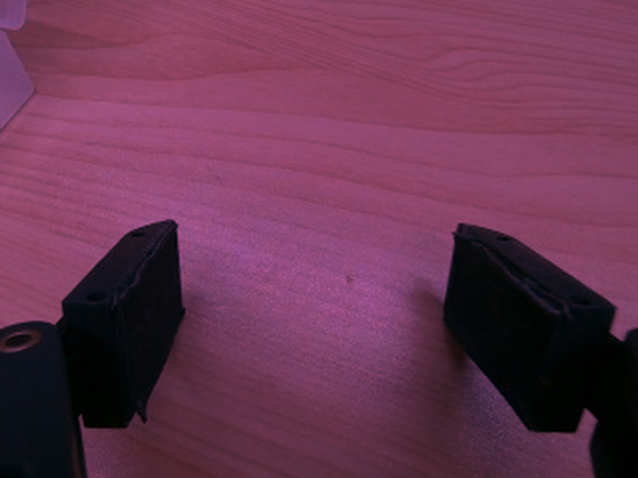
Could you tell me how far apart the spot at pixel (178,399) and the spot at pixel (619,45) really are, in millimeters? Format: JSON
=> {"answer_mm": 186}
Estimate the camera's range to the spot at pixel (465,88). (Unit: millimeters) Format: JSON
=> {"answer_mm": 147}
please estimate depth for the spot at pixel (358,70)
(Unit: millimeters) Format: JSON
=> {"answer_mm": 148}
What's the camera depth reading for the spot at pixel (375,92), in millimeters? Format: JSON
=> {"answer_mm": 143}
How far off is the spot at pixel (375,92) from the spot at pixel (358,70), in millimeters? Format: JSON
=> {"answer_mm": 12}
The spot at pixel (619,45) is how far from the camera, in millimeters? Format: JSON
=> {"answer_mm": 163}
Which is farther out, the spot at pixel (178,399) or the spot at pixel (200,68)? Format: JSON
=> {"answer": "spot at pixel (200,68)"}
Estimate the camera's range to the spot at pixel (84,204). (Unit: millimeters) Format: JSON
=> {"answer_mm": 114}
